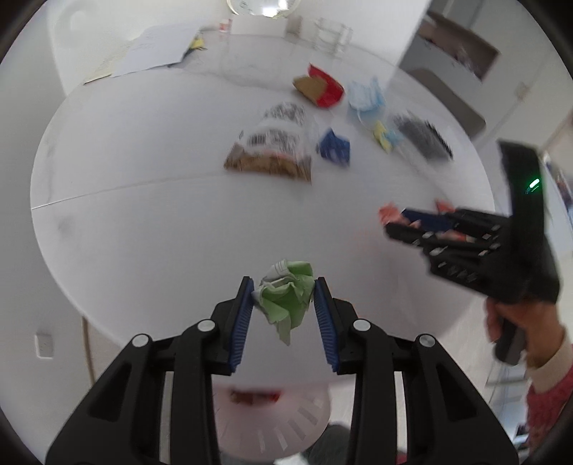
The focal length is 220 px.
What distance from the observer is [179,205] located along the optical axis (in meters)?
0.212

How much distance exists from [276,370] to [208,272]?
107 millimetres

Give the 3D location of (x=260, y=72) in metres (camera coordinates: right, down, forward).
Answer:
(-0.048, -0.338, 0.373)

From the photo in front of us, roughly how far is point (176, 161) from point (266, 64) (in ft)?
1.168

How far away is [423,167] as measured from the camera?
32.8 centimetres

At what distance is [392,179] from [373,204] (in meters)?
0.072

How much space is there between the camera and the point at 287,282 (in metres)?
0.108

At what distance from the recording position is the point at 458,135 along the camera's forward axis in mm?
482

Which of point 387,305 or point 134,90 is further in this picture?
point 134,90

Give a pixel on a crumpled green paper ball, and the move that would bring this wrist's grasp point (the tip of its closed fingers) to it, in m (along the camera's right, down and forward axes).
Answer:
(287, 299), offset (0.002, -0.002, -0.024)

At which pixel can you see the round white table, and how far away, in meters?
(143, 215), 0.199 meters

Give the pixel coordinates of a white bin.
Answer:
(279,422)

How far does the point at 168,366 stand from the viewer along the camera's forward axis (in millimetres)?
62

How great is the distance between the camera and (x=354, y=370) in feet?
0.208

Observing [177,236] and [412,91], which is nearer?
[177,236]

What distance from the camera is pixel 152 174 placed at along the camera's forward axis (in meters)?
0.222

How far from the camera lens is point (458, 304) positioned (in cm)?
22.3

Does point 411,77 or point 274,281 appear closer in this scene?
point 274,281

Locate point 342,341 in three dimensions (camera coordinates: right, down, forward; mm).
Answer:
(22, 39, 71)

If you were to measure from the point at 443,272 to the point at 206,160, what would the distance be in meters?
0.262
